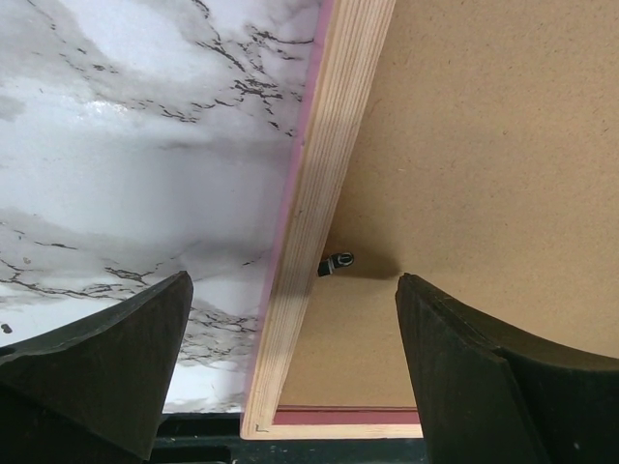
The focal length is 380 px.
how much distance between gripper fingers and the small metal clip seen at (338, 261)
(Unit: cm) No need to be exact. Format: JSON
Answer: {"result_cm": 2}
